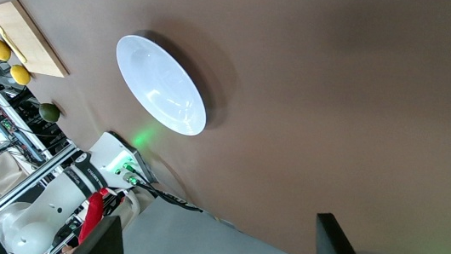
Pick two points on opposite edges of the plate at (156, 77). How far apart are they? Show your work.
Real span ≈ 21.5 cm
Edges: (123, 37), (199, 132)
Apparent span = sqrt((199 - 123)^2 + (132 - 37)^2) = 122 px
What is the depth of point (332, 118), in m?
0.432
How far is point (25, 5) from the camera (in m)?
0.861
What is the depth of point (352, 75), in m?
0.371
